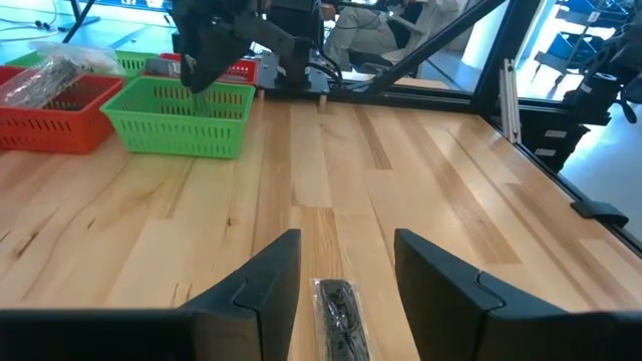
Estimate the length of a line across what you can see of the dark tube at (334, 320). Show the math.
Real size ≈ 3.4 cm
Edges: (315, 323), (360, 317)
Apparent size = √((360 − 315)² + (323 − 317)²) = 45 px
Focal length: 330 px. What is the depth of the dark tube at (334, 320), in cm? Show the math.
Depth = focal length × real size / apparent size = 330 × 3.4 / 45 = 24.9 cm
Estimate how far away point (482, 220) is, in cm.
35.7
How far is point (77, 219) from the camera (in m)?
0.286
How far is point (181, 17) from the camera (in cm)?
32.7
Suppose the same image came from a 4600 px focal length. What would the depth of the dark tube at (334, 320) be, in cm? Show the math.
Depth = focal length × real size / apparent size = 4600 × 3.4 / 45 = 347.6 cm
